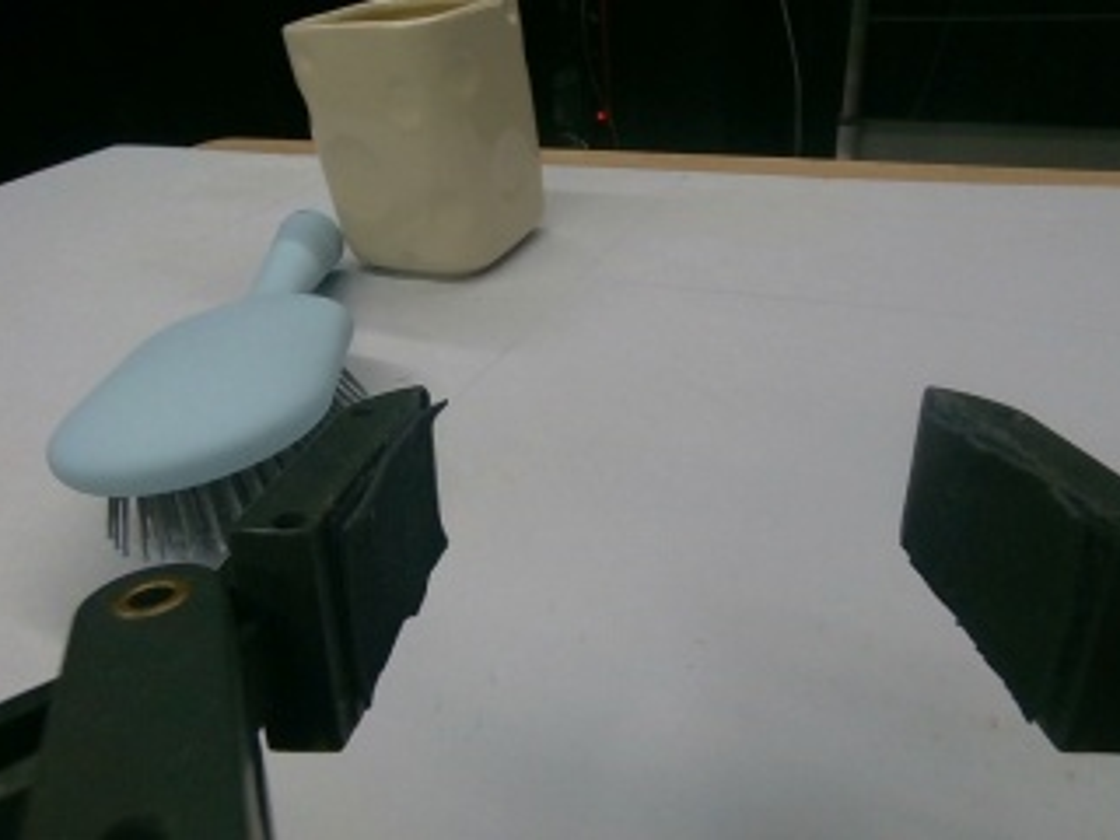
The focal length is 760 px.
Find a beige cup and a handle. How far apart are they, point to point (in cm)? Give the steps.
Beige cup: at (407, 64), depth ≈ 28.8 cm
Handle: at (306, 253), depth ≈ 31.8 cm
Offset across the image ≈ 8.3 cm
Depth offset = 31.8 − 28.8 = 3.0 cm
Distance = √(offset across the image² + depth offset²) = √(8.3² + 3.0²) = 8.8 cm
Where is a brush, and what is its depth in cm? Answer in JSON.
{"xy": [194, 425], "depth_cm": 18.8}
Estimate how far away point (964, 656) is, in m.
0.16
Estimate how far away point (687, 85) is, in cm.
159.8
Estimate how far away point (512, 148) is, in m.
0.34
